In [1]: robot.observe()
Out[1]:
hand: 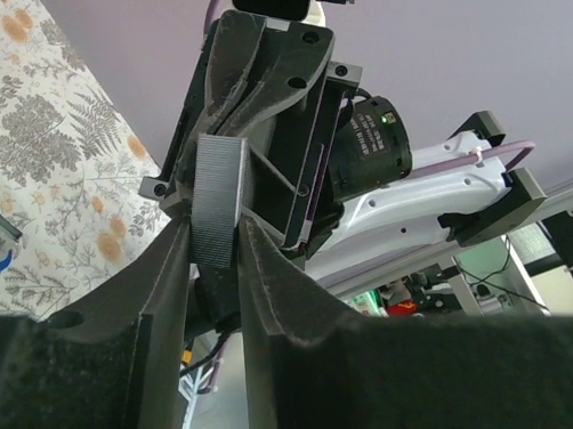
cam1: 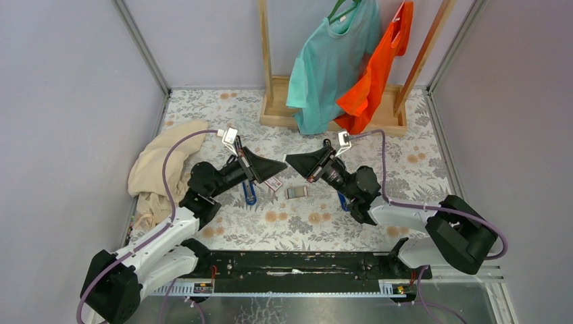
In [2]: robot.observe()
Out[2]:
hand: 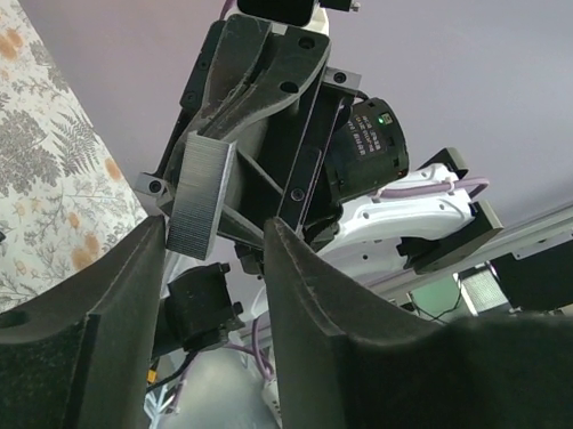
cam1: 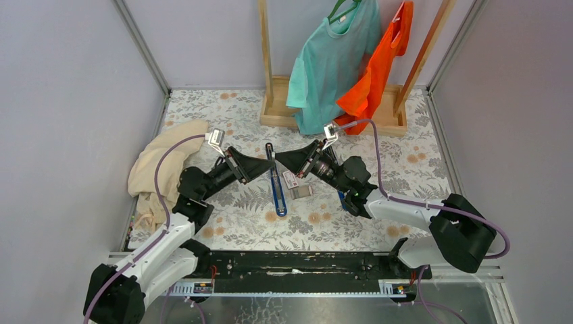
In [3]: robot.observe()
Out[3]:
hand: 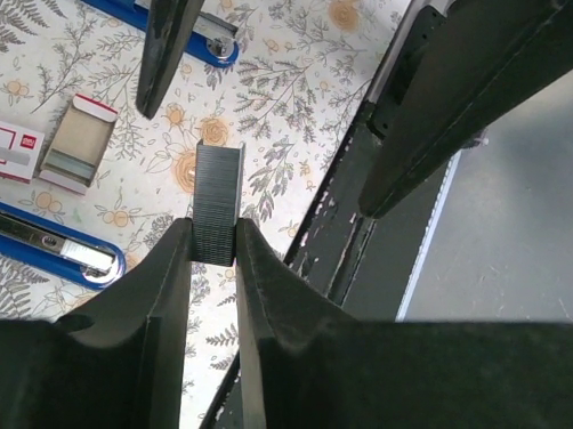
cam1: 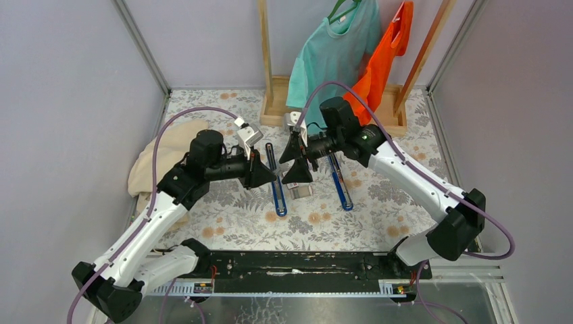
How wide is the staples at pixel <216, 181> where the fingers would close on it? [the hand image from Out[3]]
13 mm
